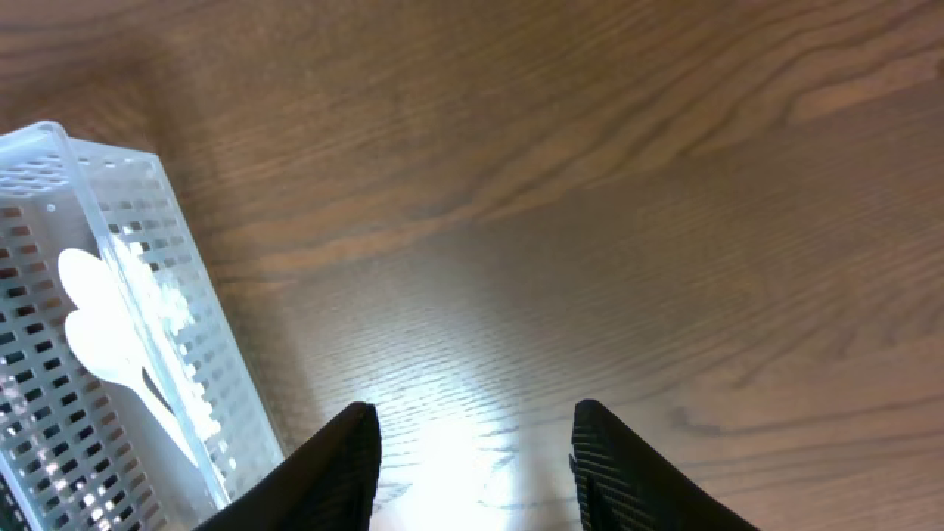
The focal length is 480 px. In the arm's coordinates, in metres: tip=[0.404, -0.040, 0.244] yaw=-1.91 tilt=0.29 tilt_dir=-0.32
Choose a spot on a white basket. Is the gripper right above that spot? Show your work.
White basket: pixel (99, 474)
Going straight down, the gripper lands at: (471, 264)
Error right in the picture: about -0.263 m
Error up in the picture: about -0.149 m
Picture right, in the arm's axes = (cos(yaw), sin(yaw)) = (cos(-1.91), sin(-1.91)) = (-0.333, -0.943)
Picture up, in the arm's axes = (-sin(yaw), cos(yaw)) = (0.943, -0.333)
Move = error right * picture right + error up * picture up = -0.263 * (-0.333, -0.943) + (-0.149) * (0.943, -0.333) = (-0.053, 0.298) m
New position = tip + move = (0.404, -0.040) + (-0.053, 0.298) = (0.351, 0.258) m
Distance to move = sqrt((-0.053)^2 + 0.298^2) = 0.303 m
Lined up (within 0.02 m)? 0.303 >= 0.02, so no
